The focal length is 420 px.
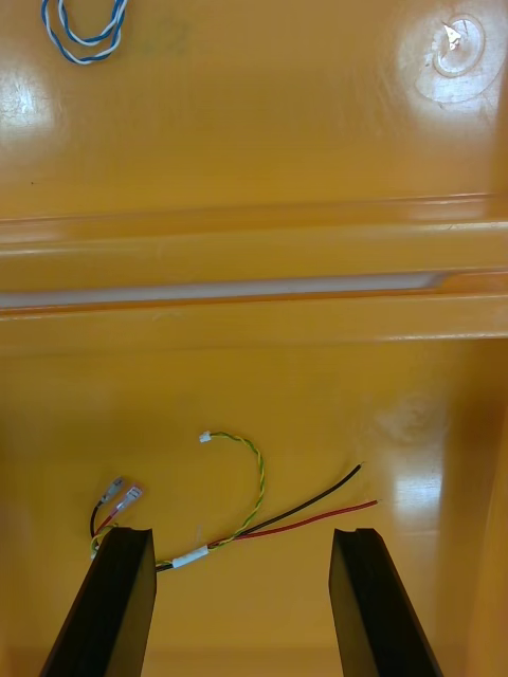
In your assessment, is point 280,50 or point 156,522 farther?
point 156,522

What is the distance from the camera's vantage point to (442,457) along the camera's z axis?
0.219 meters

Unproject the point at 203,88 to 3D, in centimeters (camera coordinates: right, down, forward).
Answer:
(-1.7, -10.0, 16.6)

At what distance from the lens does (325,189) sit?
0.585 ft

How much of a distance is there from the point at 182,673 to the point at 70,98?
1.119 feet

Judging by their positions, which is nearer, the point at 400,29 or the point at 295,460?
the point at 400,29

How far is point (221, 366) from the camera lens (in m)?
0.205

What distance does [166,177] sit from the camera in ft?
0.582

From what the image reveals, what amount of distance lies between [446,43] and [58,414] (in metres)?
0.238

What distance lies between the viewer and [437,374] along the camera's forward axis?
0.670ft

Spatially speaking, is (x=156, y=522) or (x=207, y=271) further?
(x=156, y=522)

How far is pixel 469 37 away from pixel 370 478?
0.666ft

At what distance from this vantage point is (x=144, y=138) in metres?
0.173

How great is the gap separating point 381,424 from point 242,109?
0.161 metres

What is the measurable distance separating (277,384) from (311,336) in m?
0.079

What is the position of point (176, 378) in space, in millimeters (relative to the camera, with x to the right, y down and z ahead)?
(-34, 20, 207)

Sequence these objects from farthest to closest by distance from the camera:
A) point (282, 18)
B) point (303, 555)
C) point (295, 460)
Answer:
point (303, 555) > point (295, 460) > point (282, 18)

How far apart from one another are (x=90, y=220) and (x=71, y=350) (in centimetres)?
7.5

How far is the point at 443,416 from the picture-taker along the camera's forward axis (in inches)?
8.33

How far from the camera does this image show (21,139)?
0.570 ft

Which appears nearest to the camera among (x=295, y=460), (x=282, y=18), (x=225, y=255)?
(x=225, y=255)

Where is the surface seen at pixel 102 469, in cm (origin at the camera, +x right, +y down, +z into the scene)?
(-7.7, 7.1, 22.5)

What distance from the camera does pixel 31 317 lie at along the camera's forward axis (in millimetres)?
132
